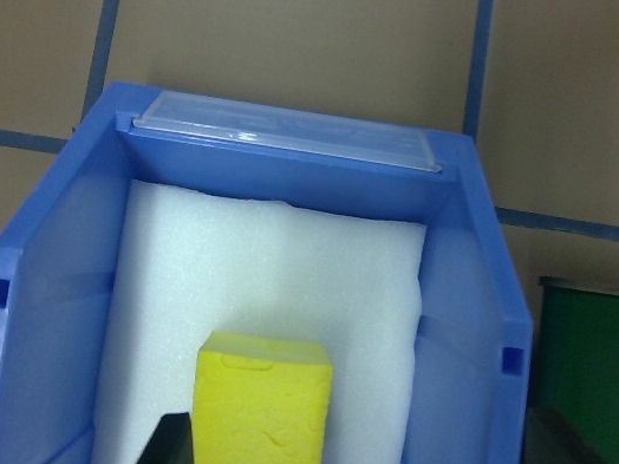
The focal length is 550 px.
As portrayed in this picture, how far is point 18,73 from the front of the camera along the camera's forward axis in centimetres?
33.6

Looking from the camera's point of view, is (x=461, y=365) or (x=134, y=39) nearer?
(x=461, y=365)

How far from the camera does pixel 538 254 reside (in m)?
0.34

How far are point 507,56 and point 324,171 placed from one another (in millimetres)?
164

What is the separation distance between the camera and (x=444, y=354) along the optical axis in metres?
0.26

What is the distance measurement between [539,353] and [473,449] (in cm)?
9.1

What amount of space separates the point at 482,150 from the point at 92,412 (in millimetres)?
274

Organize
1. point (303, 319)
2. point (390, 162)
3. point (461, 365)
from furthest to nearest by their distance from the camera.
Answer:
1. point (303, 319)
2. point (390, 162)
3. point (461, 365)

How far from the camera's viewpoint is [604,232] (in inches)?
13.63

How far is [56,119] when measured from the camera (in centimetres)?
33.5

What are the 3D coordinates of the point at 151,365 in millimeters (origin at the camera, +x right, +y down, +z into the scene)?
(-85, 72, 295)

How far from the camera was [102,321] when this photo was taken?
289 mm

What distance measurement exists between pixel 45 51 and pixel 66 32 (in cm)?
1.8

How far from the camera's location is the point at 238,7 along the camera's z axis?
34.4 centimetres

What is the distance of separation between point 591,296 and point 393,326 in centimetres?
10.1

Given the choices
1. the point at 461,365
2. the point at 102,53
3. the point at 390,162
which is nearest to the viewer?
the point at 461,365

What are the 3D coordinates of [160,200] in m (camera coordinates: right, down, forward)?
(-0.082, -0.017, 0.300)

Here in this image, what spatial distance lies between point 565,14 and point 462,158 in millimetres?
154

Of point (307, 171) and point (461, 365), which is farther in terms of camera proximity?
point (307, 171)

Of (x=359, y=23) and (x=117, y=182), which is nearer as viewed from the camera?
(x=117, y=182)

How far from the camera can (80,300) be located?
25.8cm

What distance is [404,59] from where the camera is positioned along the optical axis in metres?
0.35

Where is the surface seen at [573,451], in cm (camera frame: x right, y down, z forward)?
(5.7, 4.8, 11.8)
